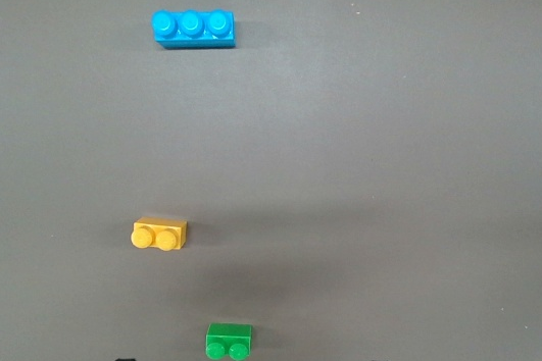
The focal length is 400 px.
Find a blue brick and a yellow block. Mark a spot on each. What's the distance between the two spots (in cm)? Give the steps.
Blue brick: at (190, 28), depth ≈ 45.9 cm
Yellow block: at (160, 234), depth ≈ 51.7 cm
Difference in the image plane ≈ 24.8 cm
Depth difference = 51.7 - 45.9 = 5.8 cm
Distance = √(difference in the image plane² + depth difference²) = √(24.8² + 5.8²) = 25.5 cm
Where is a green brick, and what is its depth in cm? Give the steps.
Pixel: (229, 339)
Opposite edges: (206, 340), (250, 342)
Apparent size = √((250 - 206)² + (342 - 340)²) = 44 px
Real size ≈ 6.2 cm
Distance from the camera = focal length · real size / apparent size = 400 · 6.2 / 44 = 56.4 cm
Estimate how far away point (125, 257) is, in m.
0.57
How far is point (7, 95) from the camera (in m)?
0.51
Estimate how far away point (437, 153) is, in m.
0.55
